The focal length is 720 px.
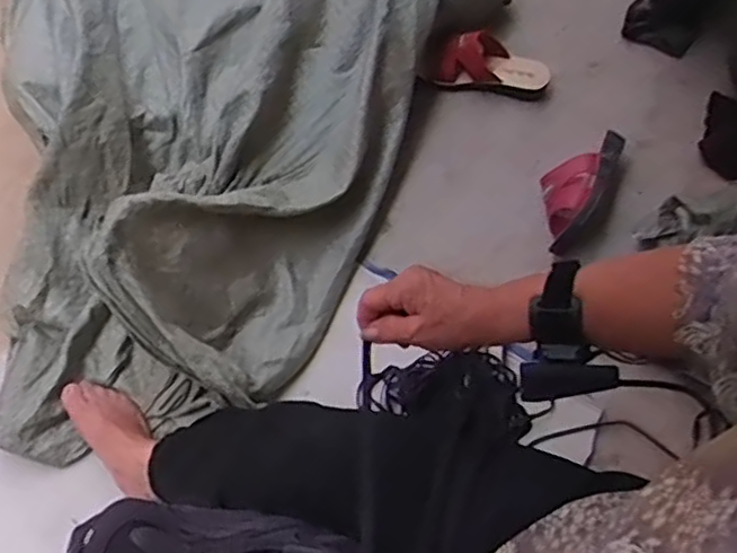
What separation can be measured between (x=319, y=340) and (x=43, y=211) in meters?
0.434

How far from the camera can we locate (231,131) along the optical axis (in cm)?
106.0

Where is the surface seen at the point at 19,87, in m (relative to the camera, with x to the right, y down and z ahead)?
(-0.503, -0.272, 1.045)

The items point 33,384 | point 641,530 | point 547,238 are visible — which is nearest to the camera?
point 641,530

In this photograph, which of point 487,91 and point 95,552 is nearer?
point 95,552

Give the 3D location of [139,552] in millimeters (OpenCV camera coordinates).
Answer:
(-169, 203, 533)

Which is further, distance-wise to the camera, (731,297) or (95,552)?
(95,552)

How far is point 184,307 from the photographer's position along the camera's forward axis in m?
0.974

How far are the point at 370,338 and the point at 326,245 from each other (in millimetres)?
515

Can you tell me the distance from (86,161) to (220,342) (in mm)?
320

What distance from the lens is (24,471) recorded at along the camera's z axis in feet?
3.204

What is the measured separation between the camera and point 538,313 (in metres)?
0.518

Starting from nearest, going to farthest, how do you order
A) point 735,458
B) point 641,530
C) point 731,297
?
point 735,458, point 641,530, point 731,297

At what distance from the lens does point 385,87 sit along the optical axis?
1133mm

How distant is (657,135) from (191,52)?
0.806 meters

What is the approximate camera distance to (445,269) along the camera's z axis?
3.725 feet

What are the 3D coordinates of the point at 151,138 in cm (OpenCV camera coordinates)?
(-33.1, -21.1, 110.7)

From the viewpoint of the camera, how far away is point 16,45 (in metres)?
1.115

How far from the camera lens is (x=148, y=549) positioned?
21.22 inches

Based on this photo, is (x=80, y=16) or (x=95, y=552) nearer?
(x=95, y=552)

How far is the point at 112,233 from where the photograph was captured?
2.921ft

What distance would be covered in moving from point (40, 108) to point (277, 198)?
1.183 feet

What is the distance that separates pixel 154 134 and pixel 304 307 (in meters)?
0.352
